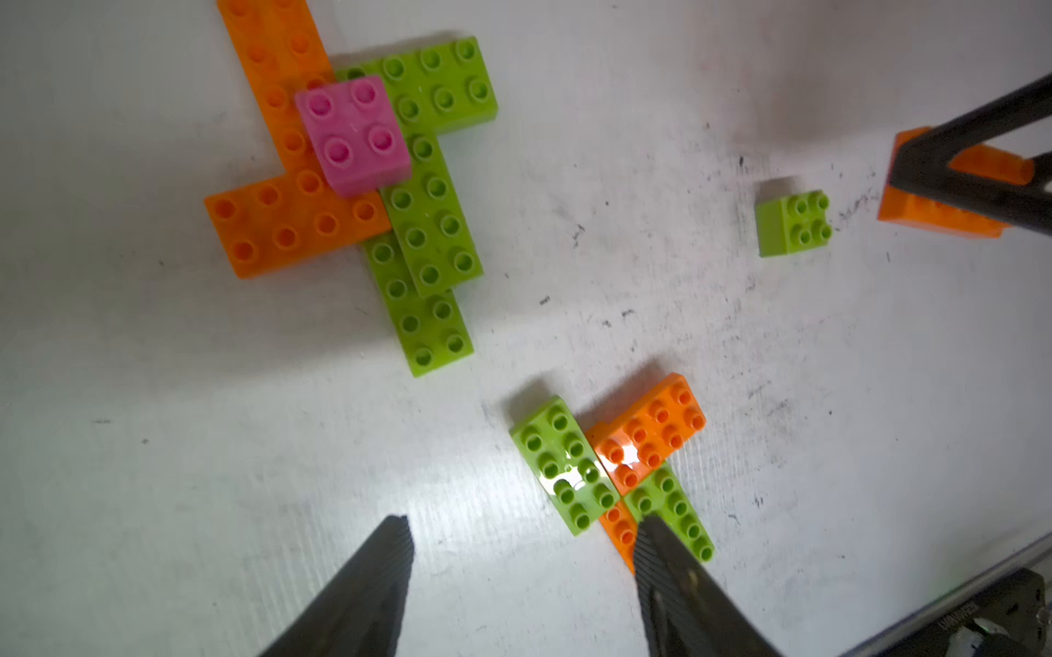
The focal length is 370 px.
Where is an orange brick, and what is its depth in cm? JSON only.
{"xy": [282, 220], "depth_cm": 14.9}
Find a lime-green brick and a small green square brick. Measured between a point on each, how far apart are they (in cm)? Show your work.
Lime-green brick: pixel (429, 322), depth ≈ 17.3 cm
Small green square brick: pixel (553, 445), depth ≈ 18.6 cm
Difference across the image ≈ 8.3 cm
Depth difference = 18.6 − 17.3 = 1.3 cm
Straight-line distance = √(difference across the image² + depth difference²) = √(8.3² + 1.3²) = 8.4 cm
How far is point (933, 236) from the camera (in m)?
0.269
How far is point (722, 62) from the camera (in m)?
0.217
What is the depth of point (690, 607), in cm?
6.6
